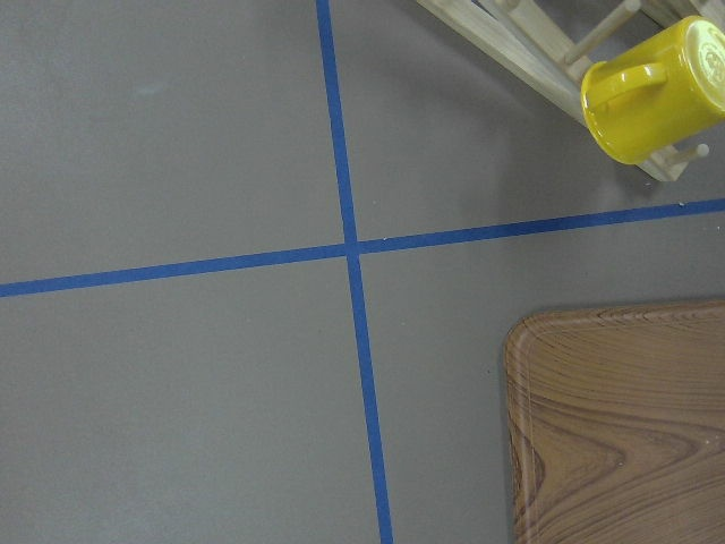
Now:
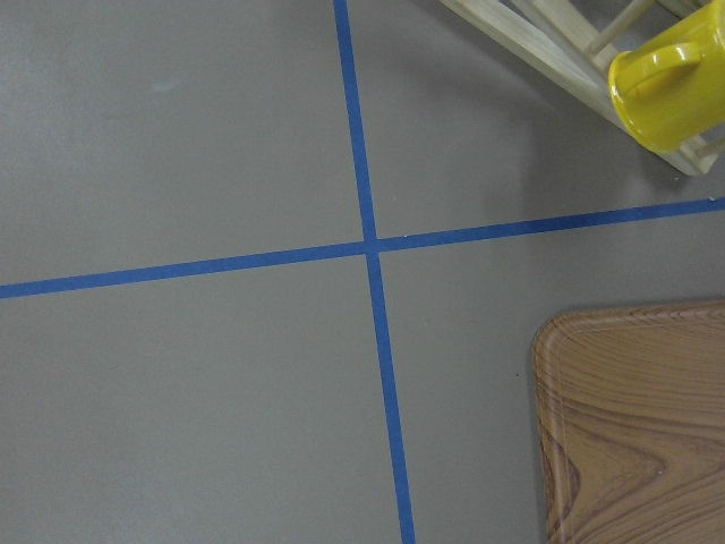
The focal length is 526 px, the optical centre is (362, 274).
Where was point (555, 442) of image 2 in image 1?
[523, 435]
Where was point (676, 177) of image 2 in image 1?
[648, 183]
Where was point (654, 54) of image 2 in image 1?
[622, 73]
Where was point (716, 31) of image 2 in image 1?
[681, 50]
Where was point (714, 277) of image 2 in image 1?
[680, 280]
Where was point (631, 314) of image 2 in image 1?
[598, 316]
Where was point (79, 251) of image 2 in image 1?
[70, 251]
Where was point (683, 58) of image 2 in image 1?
[650, 78]
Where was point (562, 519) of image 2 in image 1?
[527, 506]
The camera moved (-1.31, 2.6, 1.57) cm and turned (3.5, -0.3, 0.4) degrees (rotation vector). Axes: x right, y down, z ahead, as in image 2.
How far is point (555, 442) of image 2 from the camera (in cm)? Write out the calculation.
In image 1: (523, 435)
Lens distortion: small
Corrected for the turn = (523, 435) rotated by (-3.5, 0.3, -0.4) degrees = (531, 470)
Disparity in y = 470 - 442 = 28 px
Pixels from centre = 470 - 274 = 196 px
Depth = (focal length * move down - pixels from centre * move ahead) / disparity = (526 * 2.6 - 196 * 1.57) / 28 = (1367.6 - 307.72) / 28 = 1059.88 / 28 = 37.9 cm
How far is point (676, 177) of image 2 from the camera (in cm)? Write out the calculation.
In image 1: (648, 183)
Lens distortion: small
Corrected for the turn = (648, 183) rotated by (-3.5, 0.3, -0.4) degrees = (649, 214)
Disparity in y = 214 - 177 = 37 px
Pixels from centre = 214 - 274 = -60 px
Depth = (focal length * move down - pixels from centre * move ahead) / disparity = (526 * 2.6 - (-60) * 1.57) / 37 = (1367.6 - (-94.2)) / 37 = 1461.8 / 37 = 39.5 cm
